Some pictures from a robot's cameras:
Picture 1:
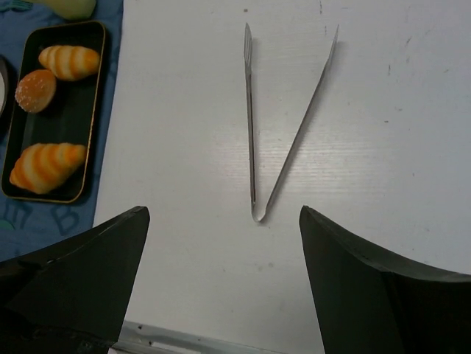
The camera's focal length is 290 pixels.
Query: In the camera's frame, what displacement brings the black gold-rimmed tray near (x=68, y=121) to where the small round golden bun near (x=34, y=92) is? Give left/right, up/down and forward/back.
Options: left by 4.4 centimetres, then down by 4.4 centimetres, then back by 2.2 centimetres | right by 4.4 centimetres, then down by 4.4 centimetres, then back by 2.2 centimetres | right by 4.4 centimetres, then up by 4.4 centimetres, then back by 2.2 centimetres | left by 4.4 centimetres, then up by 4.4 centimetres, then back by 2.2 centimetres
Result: left by 4.4 centimetres, then up by 4.4 centimetres, then back by 2.2 centimetres
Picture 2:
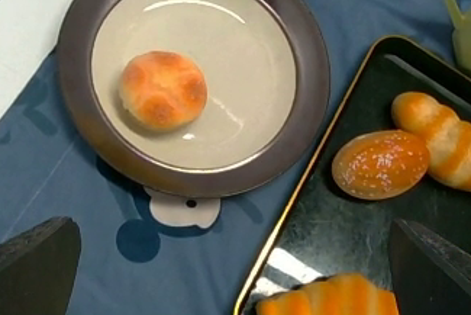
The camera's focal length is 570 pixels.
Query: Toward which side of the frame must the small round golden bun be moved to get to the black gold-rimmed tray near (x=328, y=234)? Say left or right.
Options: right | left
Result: right
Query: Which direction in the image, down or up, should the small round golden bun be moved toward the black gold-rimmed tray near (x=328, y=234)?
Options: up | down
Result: down
